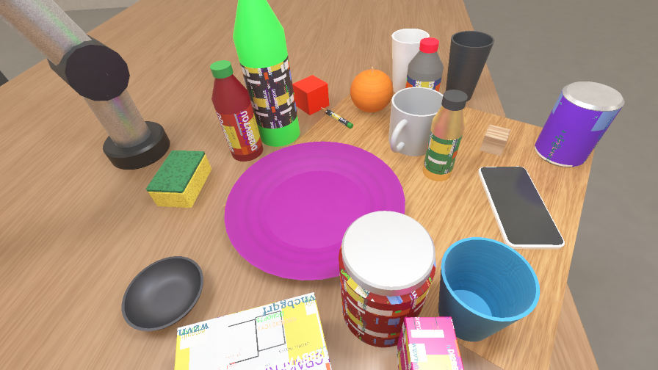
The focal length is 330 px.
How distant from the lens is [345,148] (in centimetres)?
54.4

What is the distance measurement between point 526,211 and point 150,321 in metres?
0.496

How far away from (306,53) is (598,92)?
0.627 metres

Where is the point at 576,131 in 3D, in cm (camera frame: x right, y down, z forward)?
(35.0, -7.6, 46.1)

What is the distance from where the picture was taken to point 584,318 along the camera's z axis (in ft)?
3.307

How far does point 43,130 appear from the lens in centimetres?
67.6

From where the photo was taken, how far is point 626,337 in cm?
96.4

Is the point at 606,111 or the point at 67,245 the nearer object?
the point at 606,111

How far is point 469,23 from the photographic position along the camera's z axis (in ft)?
3.004

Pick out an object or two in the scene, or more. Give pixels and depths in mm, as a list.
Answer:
- bowl [162,294]: 400 mm
- cup [404,53]: 612 mm
- phone [519,208]: 449 mm
- block [495,139]: 520 mm

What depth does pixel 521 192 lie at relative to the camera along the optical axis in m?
0.469

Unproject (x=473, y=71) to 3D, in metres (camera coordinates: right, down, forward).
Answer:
(0.265, -0.208, 0.597)

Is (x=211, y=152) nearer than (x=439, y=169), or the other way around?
(x=439, y=169)

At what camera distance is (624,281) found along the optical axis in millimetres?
1080

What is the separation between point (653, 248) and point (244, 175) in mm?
1458

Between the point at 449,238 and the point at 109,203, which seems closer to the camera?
the point at 449,238

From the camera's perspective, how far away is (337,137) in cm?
59.7

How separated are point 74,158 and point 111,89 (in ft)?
0.697
